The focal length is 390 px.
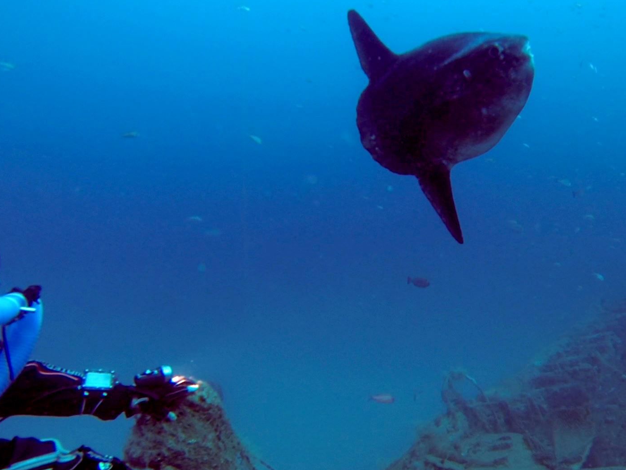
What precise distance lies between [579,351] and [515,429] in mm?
6237

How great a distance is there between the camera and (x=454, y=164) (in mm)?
3763

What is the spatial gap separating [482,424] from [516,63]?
1059 cm

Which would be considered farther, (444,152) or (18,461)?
(444,152)

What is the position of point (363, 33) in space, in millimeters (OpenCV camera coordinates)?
(551, -2184, 4229)

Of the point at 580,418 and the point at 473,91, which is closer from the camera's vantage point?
the point at 473,91

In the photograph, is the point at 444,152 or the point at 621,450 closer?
the point at 444,152

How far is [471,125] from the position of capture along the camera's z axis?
10.3 ft

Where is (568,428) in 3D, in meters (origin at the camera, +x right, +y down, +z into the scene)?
(6.54, 4.93, 10.04)

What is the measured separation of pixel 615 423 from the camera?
29.8ft

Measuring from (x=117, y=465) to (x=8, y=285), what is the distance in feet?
198

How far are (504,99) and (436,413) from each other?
28617mm

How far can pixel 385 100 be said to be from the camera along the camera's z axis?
3682 mm

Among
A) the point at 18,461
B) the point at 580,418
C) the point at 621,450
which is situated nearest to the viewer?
the point at 18,461

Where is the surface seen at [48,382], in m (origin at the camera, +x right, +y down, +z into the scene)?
(-1.86, 1.03, 2.72)

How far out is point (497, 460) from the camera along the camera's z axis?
827 centimetres

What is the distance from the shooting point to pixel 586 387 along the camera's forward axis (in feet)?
36.7

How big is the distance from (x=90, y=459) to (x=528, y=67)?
3627mm

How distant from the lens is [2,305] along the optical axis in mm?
2088

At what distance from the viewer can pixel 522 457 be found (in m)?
8.38

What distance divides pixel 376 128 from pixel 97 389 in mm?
3246

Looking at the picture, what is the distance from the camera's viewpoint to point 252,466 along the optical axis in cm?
374

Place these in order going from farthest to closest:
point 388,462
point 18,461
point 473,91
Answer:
point 388,462 > point 473,91 > point 18,461
